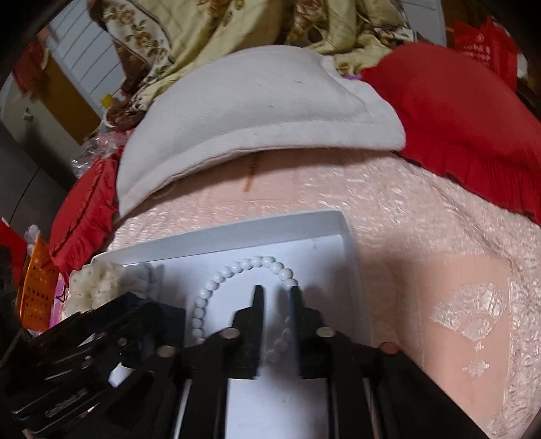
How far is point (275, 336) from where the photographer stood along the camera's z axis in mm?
140

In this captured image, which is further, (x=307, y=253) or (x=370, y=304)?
(x=307, y=253)

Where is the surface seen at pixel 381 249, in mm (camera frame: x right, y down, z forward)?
(83, 7, 144)

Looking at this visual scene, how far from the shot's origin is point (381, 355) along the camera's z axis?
6.1cm

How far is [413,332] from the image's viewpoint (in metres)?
0.11

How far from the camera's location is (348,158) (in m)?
0.19

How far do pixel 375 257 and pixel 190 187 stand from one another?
0.24m

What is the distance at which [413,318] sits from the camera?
0.11m

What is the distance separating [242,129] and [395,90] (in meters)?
0.20

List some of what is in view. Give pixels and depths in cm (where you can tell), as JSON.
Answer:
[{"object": "tray", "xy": [352, 257], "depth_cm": 12.7}, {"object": "orange basket", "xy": [35, 290]}]

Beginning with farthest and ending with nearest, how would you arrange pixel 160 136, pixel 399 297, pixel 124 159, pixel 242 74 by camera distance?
1. pixel 124 159
2. pixel 160 136
3. pixel 242 74
4. pixel 399 297

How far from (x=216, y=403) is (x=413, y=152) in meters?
0.23

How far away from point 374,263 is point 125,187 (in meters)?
0.32

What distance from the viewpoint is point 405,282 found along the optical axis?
125mm

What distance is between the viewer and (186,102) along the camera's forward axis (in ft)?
0.62

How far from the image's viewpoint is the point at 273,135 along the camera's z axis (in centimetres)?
16.8

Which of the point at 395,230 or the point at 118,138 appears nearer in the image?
the point at 395,230

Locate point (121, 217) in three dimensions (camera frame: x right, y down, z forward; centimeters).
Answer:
(-23.8, -3.5, 26.7)
